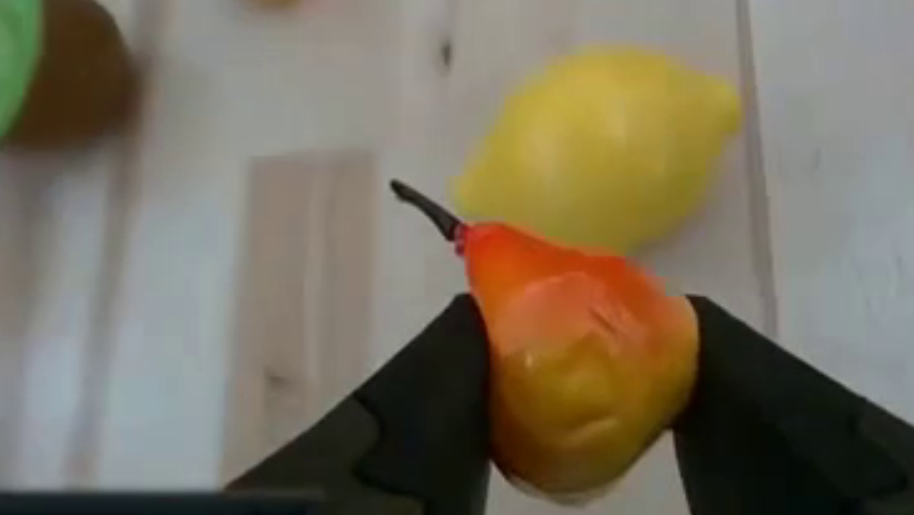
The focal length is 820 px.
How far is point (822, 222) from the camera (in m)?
0.181
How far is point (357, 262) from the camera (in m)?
0.205
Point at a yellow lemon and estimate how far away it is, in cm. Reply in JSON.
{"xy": [598, 146], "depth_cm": 16.1}
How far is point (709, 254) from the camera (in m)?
0.185
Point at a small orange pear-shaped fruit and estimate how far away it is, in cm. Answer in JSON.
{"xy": [571, 352], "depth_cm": 8.8}
